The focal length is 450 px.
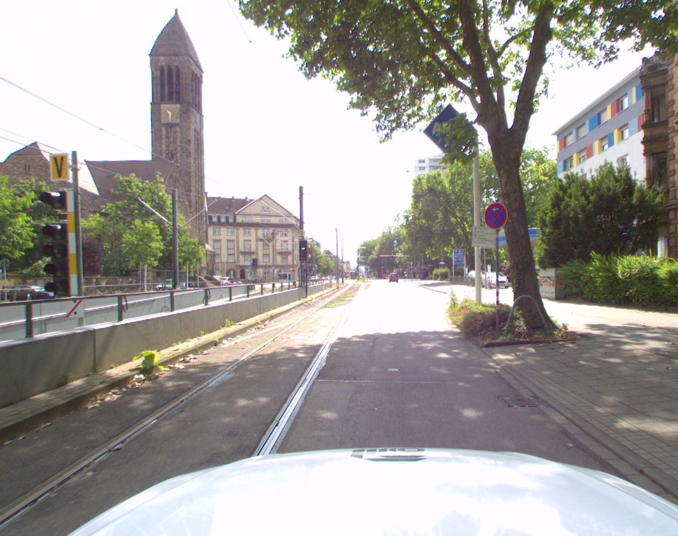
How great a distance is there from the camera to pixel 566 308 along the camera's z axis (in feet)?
52.0

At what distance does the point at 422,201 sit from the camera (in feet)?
229

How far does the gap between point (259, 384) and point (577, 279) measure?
17.8 m

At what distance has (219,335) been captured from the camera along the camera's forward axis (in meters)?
10.6

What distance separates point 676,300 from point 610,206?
745 cm

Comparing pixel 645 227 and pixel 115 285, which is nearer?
pixel 645 227

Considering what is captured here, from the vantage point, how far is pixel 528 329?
945 cm

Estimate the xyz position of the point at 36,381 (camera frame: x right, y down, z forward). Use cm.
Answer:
(-355, 134, 572)

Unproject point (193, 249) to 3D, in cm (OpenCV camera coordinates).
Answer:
(-1722, -213, 5667)

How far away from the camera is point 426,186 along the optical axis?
6650cm

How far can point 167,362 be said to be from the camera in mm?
7878

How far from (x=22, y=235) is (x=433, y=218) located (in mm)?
61698

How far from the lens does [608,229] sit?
18.9 metres

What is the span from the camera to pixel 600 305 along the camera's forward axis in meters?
16.4

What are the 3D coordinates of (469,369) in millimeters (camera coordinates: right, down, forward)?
(2141, 1636, 7121)

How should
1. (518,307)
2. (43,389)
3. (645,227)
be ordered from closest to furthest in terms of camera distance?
(43,389) < (518,307) < (645,227)

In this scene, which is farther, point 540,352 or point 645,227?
point 645,227

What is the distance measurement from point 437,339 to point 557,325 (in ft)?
10.2

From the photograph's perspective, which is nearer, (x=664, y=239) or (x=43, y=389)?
(x=43, y=389)

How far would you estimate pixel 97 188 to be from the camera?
7294cm

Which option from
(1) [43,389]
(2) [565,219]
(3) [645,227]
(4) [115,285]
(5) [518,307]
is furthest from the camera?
(4) [115,285]

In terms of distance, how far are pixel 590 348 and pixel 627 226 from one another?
1371cm

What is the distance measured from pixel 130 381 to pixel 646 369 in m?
7.47
